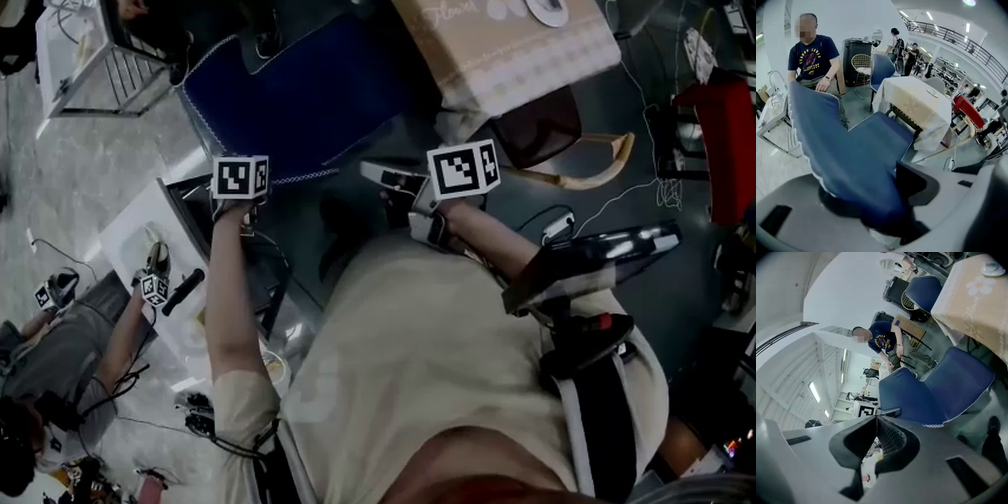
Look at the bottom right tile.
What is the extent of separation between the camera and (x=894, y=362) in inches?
44.93

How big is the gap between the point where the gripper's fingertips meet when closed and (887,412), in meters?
0.197

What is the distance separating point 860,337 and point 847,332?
12.481 ft

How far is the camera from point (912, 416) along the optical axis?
30.1cm

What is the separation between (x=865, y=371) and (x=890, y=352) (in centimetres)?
167.2

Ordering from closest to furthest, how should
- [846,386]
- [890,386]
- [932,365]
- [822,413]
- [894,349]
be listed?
[890,386], [932,365], [894,349], [822,413], [846,386]

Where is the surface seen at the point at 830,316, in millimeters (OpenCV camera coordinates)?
(-1579, -1949, 1641)

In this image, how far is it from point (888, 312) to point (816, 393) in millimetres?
3320

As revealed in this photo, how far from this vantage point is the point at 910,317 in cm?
163.7

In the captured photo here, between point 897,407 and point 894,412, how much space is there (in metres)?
0.051

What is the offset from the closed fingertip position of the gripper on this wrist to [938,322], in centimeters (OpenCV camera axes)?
(45.6, -48.2, 32.5)

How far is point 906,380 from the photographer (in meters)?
0.458

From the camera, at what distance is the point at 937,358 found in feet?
3.121

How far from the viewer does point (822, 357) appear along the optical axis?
2.115 m

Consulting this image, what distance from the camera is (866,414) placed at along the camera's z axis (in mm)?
243

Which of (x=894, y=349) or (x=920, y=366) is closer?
(x=894, y=349)

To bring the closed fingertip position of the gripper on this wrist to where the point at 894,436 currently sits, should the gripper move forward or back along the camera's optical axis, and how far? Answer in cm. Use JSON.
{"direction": "back", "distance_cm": 3.5}

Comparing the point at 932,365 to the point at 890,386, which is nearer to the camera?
the point at 890,386

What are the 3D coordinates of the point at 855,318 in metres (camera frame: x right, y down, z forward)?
(-0.774, -1.778, 1.799)

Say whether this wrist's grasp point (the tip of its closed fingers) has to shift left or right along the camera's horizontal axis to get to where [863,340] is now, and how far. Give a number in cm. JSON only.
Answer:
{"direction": "left", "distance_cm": 23.5}

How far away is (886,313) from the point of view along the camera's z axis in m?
1.370

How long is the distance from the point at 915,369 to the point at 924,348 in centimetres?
44.3

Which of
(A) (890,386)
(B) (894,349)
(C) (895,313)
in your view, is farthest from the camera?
(C) (895,313)

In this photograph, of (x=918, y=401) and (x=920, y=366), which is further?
(x=920, y=366)

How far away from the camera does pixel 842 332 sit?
304.9 centimetres

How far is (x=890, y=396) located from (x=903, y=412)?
107mm

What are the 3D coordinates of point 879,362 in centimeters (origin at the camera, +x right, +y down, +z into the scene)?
(-18.0, -104.9, 496.0)
